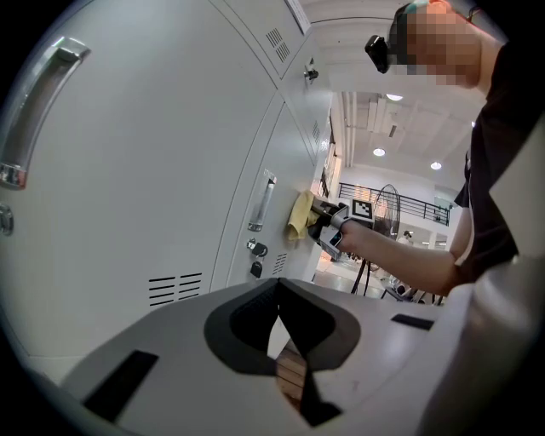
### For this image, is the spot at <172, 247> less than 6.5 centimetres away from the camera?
No.

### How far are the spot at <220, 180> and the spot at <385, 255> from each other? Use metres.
0.334 metres

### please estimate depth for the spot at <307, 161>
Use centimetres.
It's roughly 37.5 centimetres from the lens.

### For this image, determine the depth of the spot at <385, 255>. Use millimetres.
About 218 millimetres from the camera.

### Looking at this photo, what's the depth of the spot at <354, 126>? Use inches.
Roughly 131.2 inches.

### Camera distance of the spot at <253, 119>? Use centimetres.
Roughly 15.8 centimetres.

